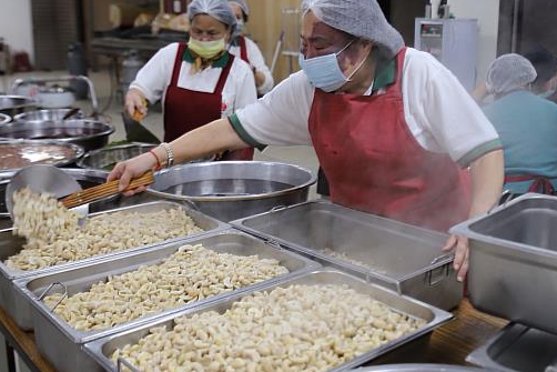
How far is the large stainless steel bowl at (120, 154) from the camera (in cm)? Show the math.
Endpoints: (80, 167), (151, 143)
Actual size ≈ 33.4 cm
Size in the image = √((151 - 80)² + (167 - 143)²) = 75 px
Focal length ≈ 640 px
Depth = focal length × actual size / size in the image = 640 × 33.4 / 75 = 285.0 cm
